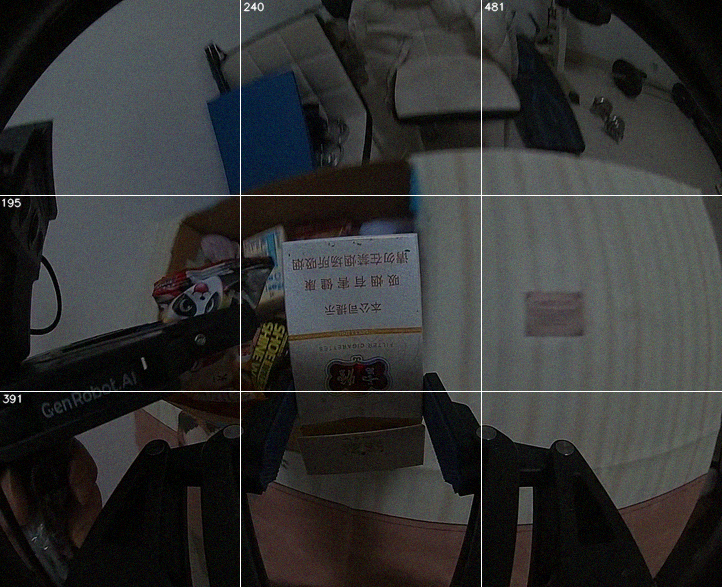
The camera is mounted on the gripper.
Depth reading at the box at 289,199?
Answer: Looks like 0.286 m.
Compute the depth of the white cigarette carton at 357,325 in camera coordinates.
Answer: 0.120 m.
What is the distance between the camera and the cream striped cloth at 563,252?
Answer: The cream striped cloth at 563,252 sits about 0.246 m away.
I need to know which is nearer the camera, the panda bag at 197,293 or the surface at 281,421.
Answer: The surface at 281,421 is nearer.
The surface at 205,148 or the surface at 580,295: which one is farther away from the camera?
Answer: Farther: the surface at 205,148
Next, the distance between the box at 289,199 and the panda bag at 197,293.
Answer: Best guess: 0.192 m.
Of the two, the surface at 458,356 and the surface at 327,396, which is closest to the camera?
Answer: Looks like the surface at 327,396.
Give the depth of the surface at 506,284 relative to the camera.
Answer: Depth: 0.267 m.
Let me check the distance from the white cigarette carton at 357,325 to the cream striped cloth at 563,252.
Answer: 0.272 m or so.
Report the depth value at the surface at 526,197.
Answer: The depth is 0.270 m.
